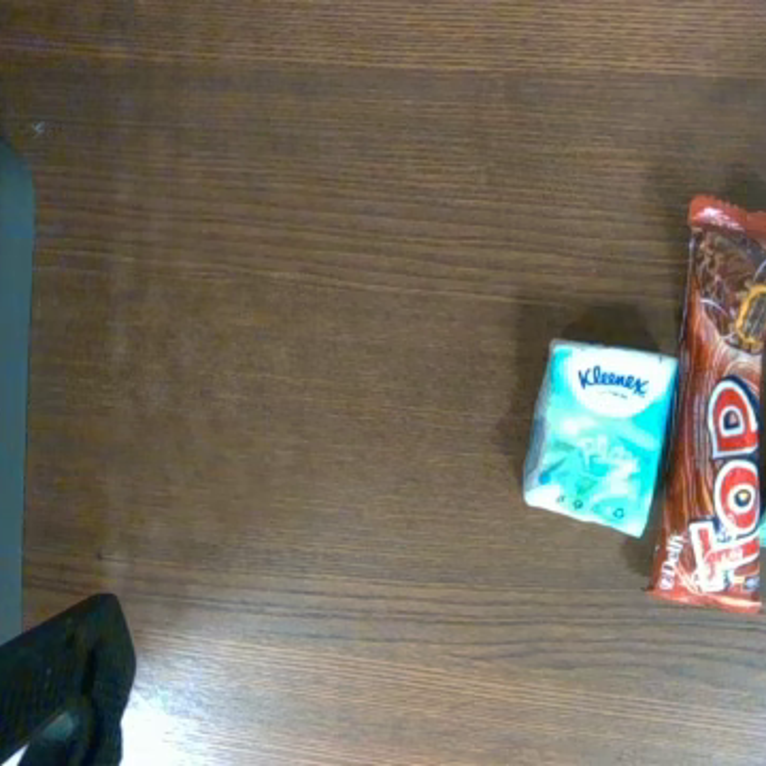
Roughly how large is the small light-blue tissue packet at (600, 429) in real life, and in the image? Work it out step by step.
True span ≈ 7.3 cm
Endpoints: (581, 520), (617, 349)
Span in the image = sqrt((617 - 581)^2 + (520 - 349)^2) = 175 px
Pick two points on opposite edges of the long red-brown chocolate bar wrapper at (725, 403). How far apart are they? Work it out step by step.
True span ≈ 16.8 cm
Endpoints: (701, 604), (748, 214)
Span in the image = sqrt((748 - 701)^2 + (604 - 214)^2) = 393 px
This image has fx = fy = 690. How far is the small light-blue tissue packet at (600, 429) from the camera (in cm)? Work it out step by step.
Distance = focal length * true span / span in the image = 690 * 7.3 / 175 = 28.8 cm
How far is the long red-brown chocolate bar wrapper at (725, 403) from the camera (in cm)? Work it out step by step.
Distance = focal length * true span / span in the image = 690 * 16.8 / 393 = 29.5 cm
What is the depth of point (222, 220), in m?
0.336
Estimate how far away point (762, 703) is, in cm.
31.5
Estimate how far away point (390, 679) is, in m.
0.335
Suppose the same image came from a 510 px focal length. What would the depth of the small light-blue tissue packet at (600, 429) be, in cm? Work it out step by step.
Distance = focal length * true span / span in the image = 510 * 7.3 / 175 = 21.3 cm
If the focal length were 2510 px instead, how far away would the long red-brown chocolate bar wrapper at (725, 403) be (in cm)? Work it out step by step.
Distance = focal length * true span / span in the image = 2510 * 16.8 / 393 = 107.3 cm
